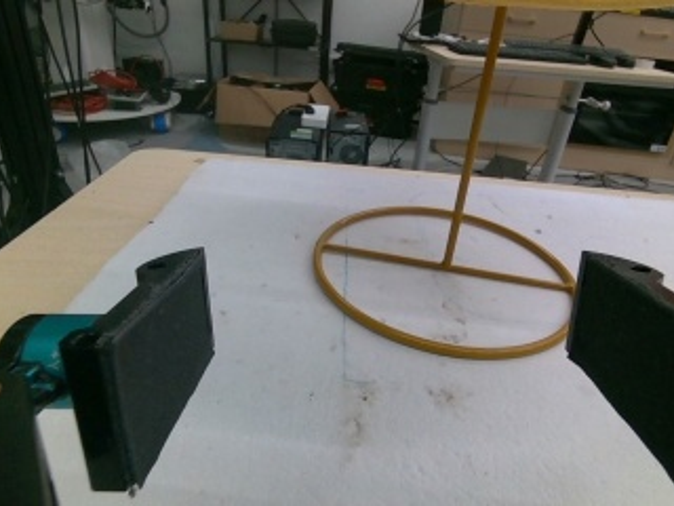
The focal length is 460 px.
(1) Estimate depth: point x=146, y=28. Measure in m. No need to be exact.
Solution: 3.0 m.
(2) Estimate depth: point x=205, y=232. Measure in m. No need to be exact.
Solution: 0.3 m.
(3) Estimate depth: point x=399, y=98. Measure in m. No need to be exact.
Solution: 2.7 m.
(4) Estimate depth: point x=121, y=112. Measure in m. No need to be exact.
Solution: 2.5 m.
(5) Estimate depth: point x=47, y=178. Measure in m. No need to be exact.
Solution: 1.1 m.
(6) Estimate depth: point x=91, y=76. Measure in m. No need to be exact.
Solution: 2.5 m.
(7) Can you measure point x=245, y=266 to point x=121, y=112 (m)? No need to be exact.
Solution: 2.6 m.
(8) Say the depth of point x=245, y=266. Measure in m. No need to be exact.
Solution: 0.3 m.
